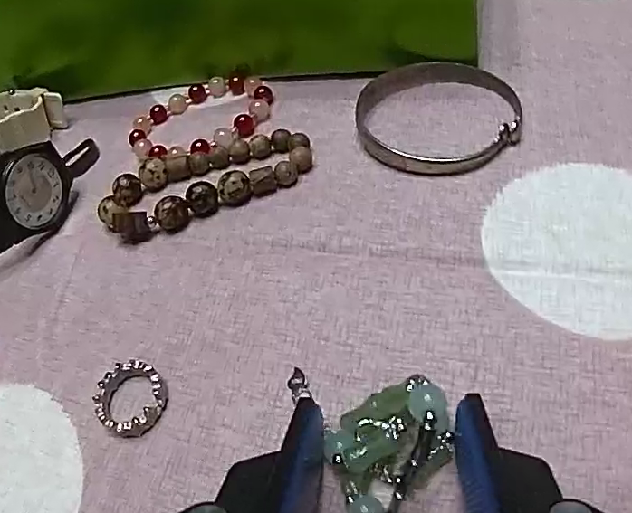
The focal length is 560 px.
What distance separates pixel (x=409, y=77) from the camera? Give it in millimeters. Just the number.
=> 212
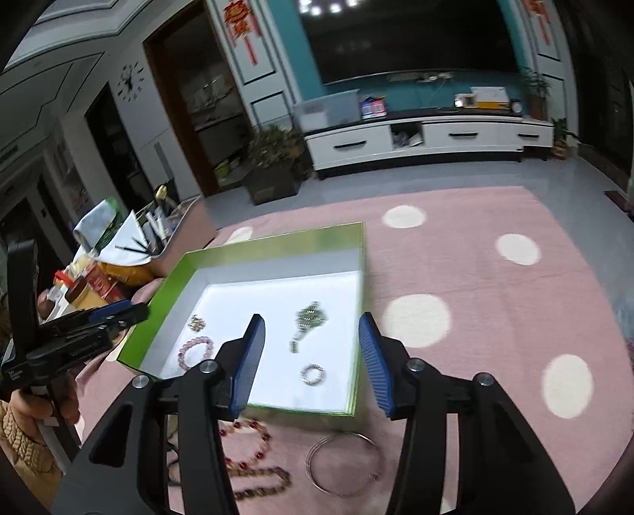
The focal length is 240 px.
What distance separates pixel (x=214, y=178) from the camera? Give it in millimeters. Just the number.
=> 2659
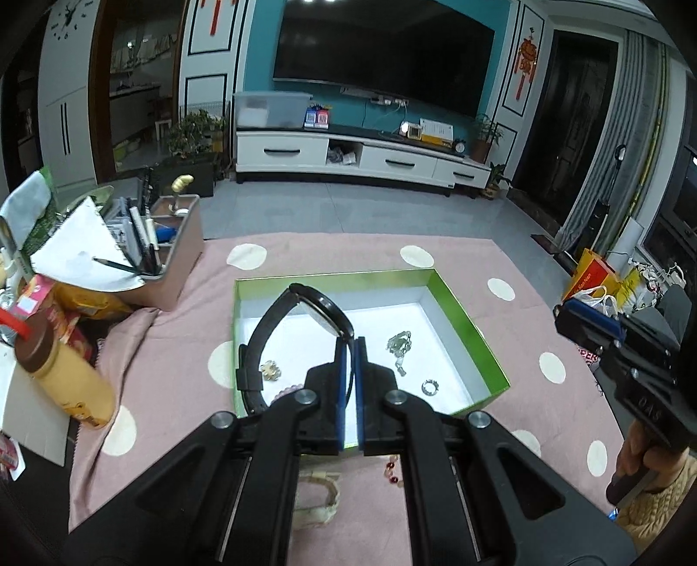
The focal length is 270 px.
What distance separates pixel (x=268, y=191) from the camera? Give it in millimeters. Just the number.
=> 1607
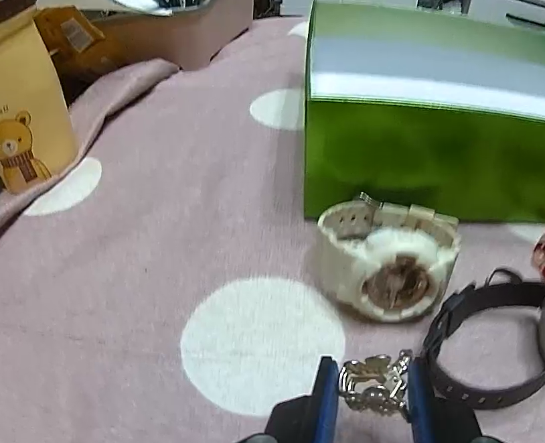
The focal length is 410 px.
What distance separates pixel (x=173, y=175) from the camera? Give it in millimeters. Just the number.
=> 262
